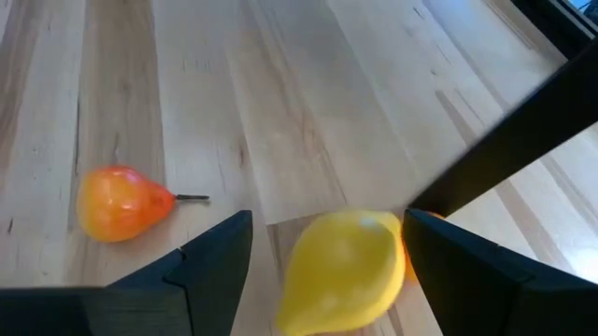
**If a person has spotted the yellow lemon-like fruit at (341, 266), is looking leftward in the picture the right advice for finding the orange pear-shaped fruit at (117, 203)?**
yes

**After an up-down flip of the picture, where would the orange pear-shaped fruit at (117, 203) sit relative to the yellow lemon-like fruit at (341, 266): right or left?**
left

